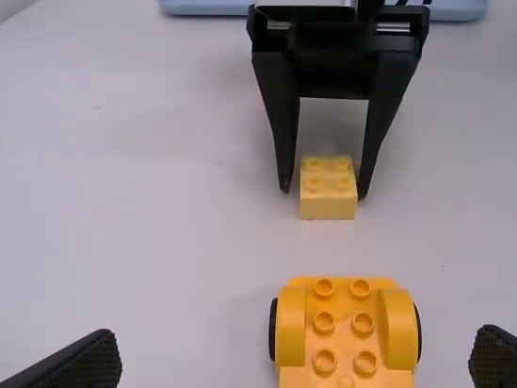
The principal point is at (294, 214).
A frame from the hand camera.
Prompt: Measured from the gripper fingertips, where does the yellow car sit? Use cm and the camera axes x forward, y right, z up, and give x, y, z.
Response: (5.3, 2.0, -1.6)

